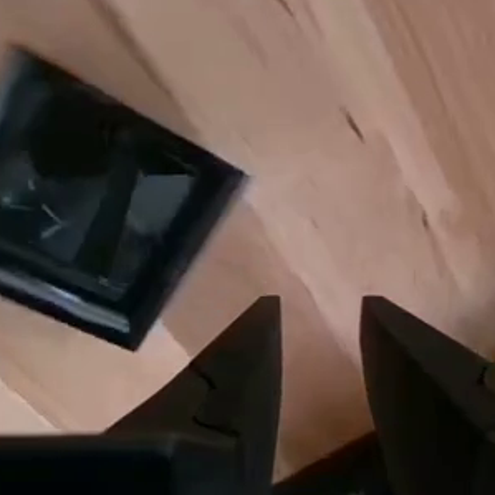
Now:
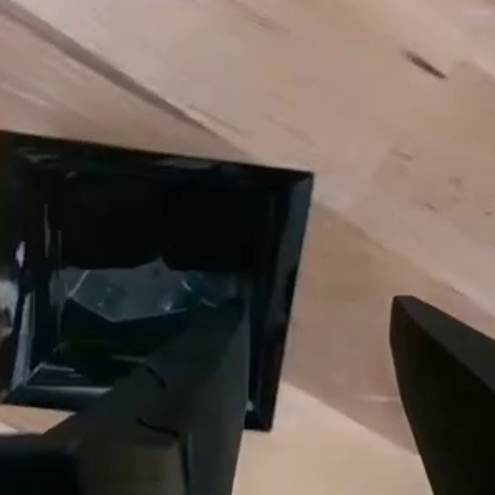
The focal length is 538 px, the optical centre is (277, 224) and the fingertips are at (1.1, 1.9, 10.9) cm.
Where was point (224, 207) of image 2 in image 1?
[171, 174]
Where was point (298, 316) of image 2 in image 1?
[193, 275]
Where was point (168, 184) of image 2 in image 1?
[136, 137]
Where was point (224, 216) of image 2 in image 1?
[168, 180]
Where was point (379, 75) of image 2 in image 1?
[320, 119]
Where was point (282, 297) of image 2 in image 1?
[186, 255]
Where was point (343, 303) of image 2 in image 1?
[226, 275]
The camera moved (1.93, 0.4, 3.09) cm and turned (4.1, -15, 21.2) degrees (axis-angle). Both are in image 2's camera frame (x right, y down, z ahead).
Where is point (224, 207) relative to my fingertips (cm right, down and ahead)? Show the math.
In image 1: (171, 174)
Lens distortion: small
Without the rotation = (171, 174) rotated by (-4.1, 15, -21.2) degrees = (307, 228)
Parallax in x = 307 - 224 = 83 px
Pixels from centre = 307 - 277 = 30 px
Depth = (focal length · move right - pixels from centre · move ahead) / parallax = (538 · 1.93 - 30 · 3.09) / 83 = (1038.34 - 92.7) / 83 = 945.64 / 83 = 11.4 cm
Right of the camera = (x - centre x) · depth / focal length = (224 - 277) · 11.4 / 538 = -1.1 cm
Down from the camera = (y - centre y) · depth / focal length = (207 - 224) · 11.4 / 538 = -0.4 cm
Offset = (right, down, depth) - fingertips = (-1.1, -0.4, 11.4) - (1.1, 1.9, 10.9) = (-2.2, -2.3, 0.5) cm
Between the fingers? no
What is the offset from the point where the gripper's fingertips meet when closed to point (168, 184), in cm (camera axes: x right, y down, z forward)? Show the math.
In image 1: (136, 137)
Lens distortion: small
Without the rotation = (136, 137) rotated by (-4.1, 15, -21.2) degrees = (264, 207)
Parallax in x = 264 - 168 = 96 px
Pixels from centre = 264 - 277 = -13 px
Depth = (focal length · move right - pixels from centre · move ahead) / parallax = (538 · 1.93 - (-13) · 3.09) / 96 = (1038.34 - (-40.17)) / 96 = 1078.51 / 96 = 11.2 cm
Right of the camera = (x - centre x) · depth / focal length = (168 - 277) · 11.2 / 538 = -2.3 cm
Down from the camera = (y - centre y) · depth / focal length = (184 - 224) · 11.2 / 538 = -0.8 cm
Offset = (right, down, depth) - fingertips = (-2.3, -0.8, 11.2) - (1.1, 1.9, 10.9) = (-3.4, -2.7, 0.3) cm
Between the fingers? no
